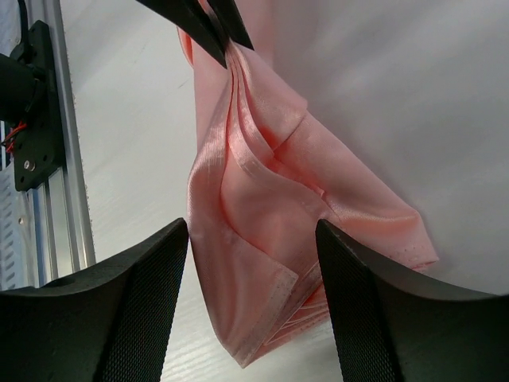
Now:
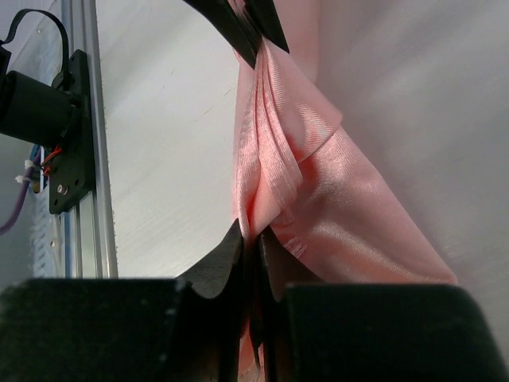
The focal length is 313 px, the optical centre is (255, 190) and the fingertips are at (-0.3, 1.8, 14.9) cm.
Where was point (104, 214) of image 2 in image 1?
[76, 189]
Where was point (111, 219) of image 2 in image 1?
[84, 193]
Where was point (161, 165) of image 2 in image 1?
[134, 138]
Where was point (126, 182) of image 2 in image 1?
[97, 157]
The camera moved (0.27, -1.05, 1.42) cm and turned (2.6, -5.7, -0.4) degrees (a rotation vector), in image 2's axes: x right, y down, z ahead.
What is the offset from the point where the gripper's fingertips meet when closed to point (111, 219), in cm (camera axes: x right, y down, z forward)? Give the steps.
Same point in image 1: (84, 193)
Lens distortion: small
With the camera's turn undone = (84, 193) rotated by (-2.6, 5.7, 0.4) degrees = (122, 206)
Disparity in y = 206 - 219 = -13 px
Pixels from centre = 206 - 190 = 16 px
Depth = (focal length × move down - pixels from centre × move ahead) / disparity = (313 × (-1.05) - 16 × 1.42) / (-13) = (-328.65 - 22.72) / (-13) = -351.37 / (-13) = 27.0 cm
Right of the camera = (x - centre x) × depth / focal length = (111 - 255) × 27.0 / 313 = -12.4 cm
Down from the camera = (y - centre y) × depth / focal length = (219 - 190) × 27.0 / 313 = 2.5 cm
Offset = (right, down, depth) - fingertips = (-12.4, 2.5, 27.0) - (-0.3, 1.8, 14.9) = (-12.1, 0.7, 12.1) cm
If I closed now, would that point be between the fingertips? no
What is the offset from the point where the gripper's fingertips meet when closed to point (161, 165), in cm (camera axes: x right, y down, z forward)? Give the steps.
Same point in image 1: (134, 138)
Lens distortion: small
With the camera's turn undone = (134, 138) rotated by (-2.6, 5.7, 0.4) degrees = (170, 153)
Disparity in y = 153 - 165 = -12 px
Pixels from centre = 153 - 190 = -37 px
Depth = (focal length × move down - pixels from centre × move ahead) / disparity = (313 × (-1.05) - (-37) × 1.42) / (-12) = (-328.65 - (-52.54)) / (-12) = -276.11 / (-12) = 23.0 cm
Right of the camera = (x - centre x) × depth / focal length = (161 - 255) × 23.0 / 313 = -6.9 cm
Down from the camera = (y - centre y) × depth / focal length = (165 - 190) × 23.0 / 313 = -1.8 cm
Offset = (right, down, depth) - fingertips = (-6.9, -1.8, 23.0) - (-0.3, 1.8, 14.9) = (-6.6, -3.6, 8.1) cm
If I closed now, would that point be between the fingertips? no
